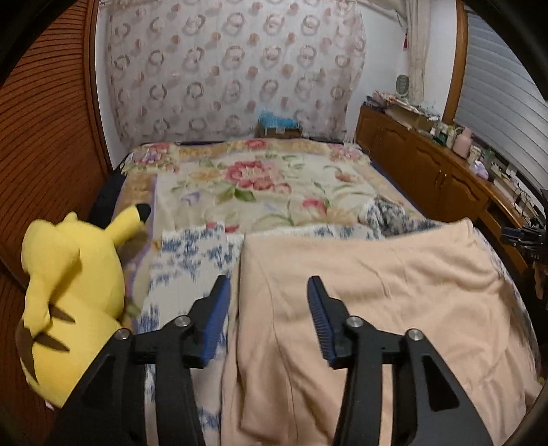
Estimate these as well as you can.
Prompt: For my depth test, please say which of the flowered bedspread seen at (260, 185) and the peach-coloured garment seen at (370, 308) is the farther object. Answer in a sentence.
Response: The flowered bedspread is deeper.

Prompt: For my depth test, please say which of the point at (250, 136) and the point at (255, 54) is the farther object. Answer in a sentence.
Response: The point at (250, 136) is deeper.

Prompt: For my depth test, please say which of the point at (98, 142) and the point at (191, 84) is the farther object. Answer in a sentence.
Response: The point at (191, 84) is deeper.

